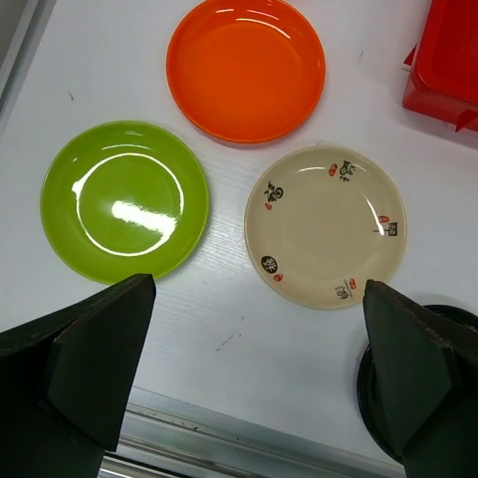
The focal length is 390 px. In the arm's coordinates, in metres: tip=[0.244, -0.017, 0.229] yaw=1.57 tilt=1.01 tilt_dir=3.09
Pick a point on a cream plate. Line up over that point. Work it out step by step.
Cream plate: at (326, 228)
Going straight down, the gripper lands at: (247, 288)
Gap right in the picture ≈ 0.073 m
Gap up in the picture ≈ 0.057 m
Picture right, in the arm's axes = (cos(yaw), sin(yaw)) = (cos(1.57), sin(1.57)) = (0.001, 1.000)
Picture up, in the arm's axes = (-sin(yaw), cos(yaw)) = (-1.000, 0.001)
Move = gap right × picture right + gap up × picture up = 0.073 × (0.001, 1.000) + 0.057 × (-1.000, 0.001) = (-0.057, 0.073) m
Goal = tip + move = (0.244, -0.017) + (-0.057, 0.073) = (0.187, 0.056) m
Length of the move = √((-0.057)² + 0.073²) = 0.093 m
Lined up before moving (within 0.02 m)? 0.093 ≥ 0.02, so no
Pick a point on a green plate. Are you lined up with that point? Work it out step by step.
Green plate: at (124, 203)
Going straight down, the gripper lands at: (247, 288)
Gap right in the picture ≈ -0.114 m
Gap up in the picture ≈ 0.076 m
Picture right, in the arm's axes = (cos(yaw), sin(yaw)) = (cos(1.57), sin(1.57)) = (0.001, 1.000)
Picture up, in the arm's axes = (-sin(yaw), cos(yaw)) = (-1.000, 0.001)
Move = gap right × picture right + gap up × picture up = -0.114 × (0.001, 1.000) + 0.076 × (-1.000, 0.001) = (-0.076, -0.114) m
Goal = tip + move = (0.244, -0.017) + (-0.076, -0.114) = (0.168, -0.131) m
Length of the move = √((-0.076)² + (-0.114)²) = 0.137 m
Lined up (within 0.02 m)? 0.137 ≥ 0.02, so no
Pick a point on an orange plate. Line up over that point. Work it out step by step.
Orange plate: at (246, 59)
Going straight down, the gripper lands at: (247, 288)
Gap right in the picture ≈ -0.005 m
Gap up in the picture ≈ 0.220 m
Picture right, in the arm's axes = (cos(yaw), sin(yaw)) = (cos(1.57), sin(1.57)) = (0.001, 1.000)
Picture up, in the arm's axes = (-sin(yaw), cos(yaw)) = (-1.000, 0.001)
Move = gap right × picture right + gap up × picture up = -0.005 × (0.001, 1.000) + 0.220 × (-1.000, 0.001) = (-0.220, -0.005) m
Goal = tip + move = (0.244, -0.017) + (-0.220, -0.005) = (0.024, -0.022) m
Length of the move = √((-0.220)² + (-0.005)²) = 0.220 m
Lined up before moving (within 0.02 m)? 0.220 ≥ 0.02, so no
